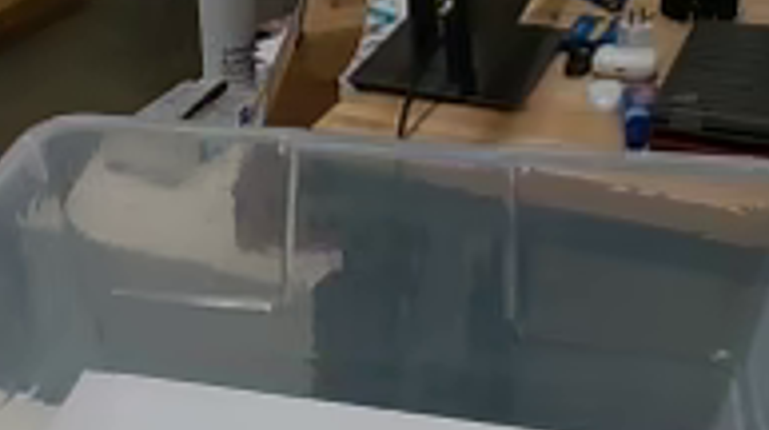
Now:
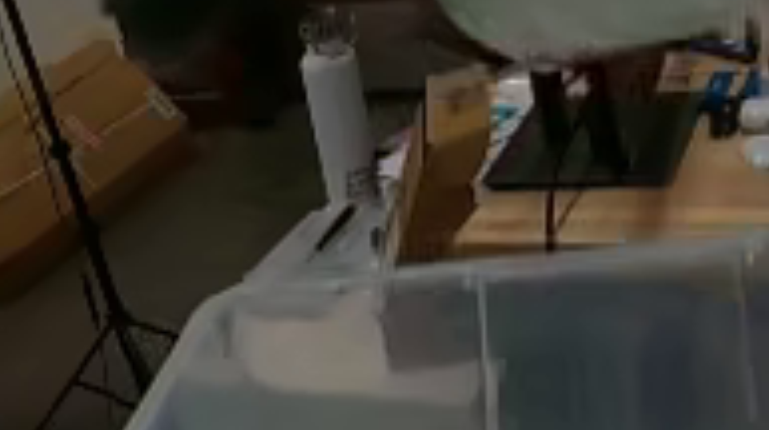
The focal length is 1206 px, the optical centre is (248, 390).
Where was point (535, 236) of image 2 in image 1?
[386, 140]
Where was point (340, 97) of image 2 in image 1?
out of view
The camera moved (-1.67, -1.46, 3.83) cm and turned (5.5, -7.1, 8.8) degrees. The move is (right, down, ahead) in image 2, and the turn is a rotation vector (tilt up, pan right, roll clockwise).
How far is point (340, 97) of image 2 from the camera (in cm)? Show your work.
Same point in image 1: out of view, so can't triangulate
Depth ≈ 164.0 cm
